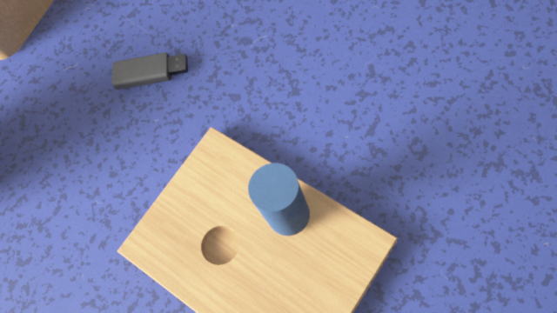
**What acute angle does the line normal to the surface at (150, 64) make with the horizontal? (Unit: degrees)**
90

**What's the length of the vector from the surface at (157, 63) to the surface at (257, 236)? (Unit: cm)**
13.4

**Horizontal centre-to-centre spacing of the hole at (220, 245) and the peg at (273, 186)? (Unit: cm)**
4.0

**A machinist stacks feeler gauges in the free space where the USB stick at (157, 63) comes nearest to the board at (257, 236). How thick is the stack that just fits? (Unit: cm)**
4.9

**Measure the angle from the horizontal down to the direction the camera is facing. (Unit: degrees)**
66

